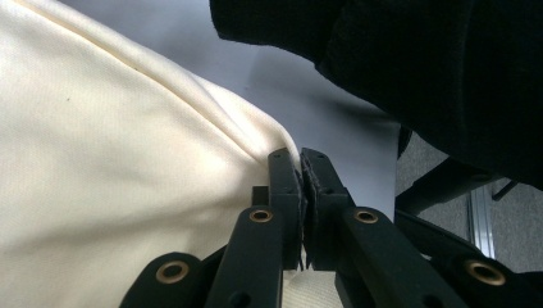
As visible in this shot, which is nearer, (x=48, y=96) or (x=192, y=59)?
(x=48, y=96)

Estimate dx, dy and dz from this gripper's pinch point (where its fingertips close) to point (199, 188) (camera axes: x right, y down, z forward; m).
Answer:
(-0.046, 0.010, 0.027)

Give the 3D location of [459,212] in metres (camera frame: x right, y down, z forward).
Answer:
(0.648, 0.201, 0.954)

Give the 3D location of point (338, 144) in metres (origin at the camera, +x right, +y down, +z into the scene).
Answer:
(0.048, -0.007, 0.197)

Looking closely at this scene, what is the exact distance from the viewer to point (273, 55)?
0.687ft

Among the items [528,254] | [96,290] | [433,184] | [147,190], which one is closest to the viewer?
[96,290]

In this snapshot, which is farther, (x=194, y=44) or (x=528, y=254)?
(x=528, y=254)

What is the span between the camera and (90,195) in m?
0.128

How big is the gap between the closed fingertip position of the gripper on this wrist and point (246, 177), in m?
0.039

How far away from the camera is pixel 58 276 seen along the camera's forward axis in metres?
0.108

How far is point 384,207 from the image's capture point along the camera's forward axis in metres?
0.189

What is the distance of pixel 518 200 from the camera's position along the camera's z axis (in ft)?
3.383

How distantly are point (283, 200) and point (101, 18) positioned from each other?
0.185 meters

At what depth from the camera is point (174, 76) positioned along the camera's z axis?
5.61 inches

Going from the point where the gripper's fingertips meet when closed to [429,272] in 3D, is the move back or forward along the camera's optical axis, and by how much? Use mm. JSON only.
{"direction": "back", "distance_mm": 61}

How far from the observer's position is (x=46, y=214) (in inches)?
4.61

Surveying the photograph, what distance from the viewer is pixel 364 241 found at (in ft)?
0.205

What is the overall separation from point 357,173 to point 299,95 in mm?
70

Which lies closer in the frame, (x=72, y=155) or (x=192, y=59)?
(x=72, y=155)

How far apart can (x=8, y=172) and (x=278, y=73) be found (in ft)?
0.531

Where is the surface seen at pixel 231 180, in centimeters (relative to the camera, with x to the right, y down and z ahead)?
(-2.1, 1.3, 14.4)

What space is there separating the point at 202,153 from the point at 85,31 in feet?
0.291

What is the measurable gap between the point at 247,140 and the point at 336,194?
0.073 meters

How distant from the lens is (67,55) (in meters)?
0.148

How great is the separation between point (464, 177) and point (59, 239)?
1.343ft

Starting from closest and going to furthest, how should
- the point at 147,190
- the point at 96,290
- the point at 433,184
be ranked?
the point at 96,290
the point at 147,190
the point at 433,184

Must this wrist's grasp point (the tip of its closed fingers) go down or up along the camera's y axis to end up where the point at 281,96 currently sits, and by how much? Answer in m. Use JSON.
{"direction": "up", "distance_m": 0.048}
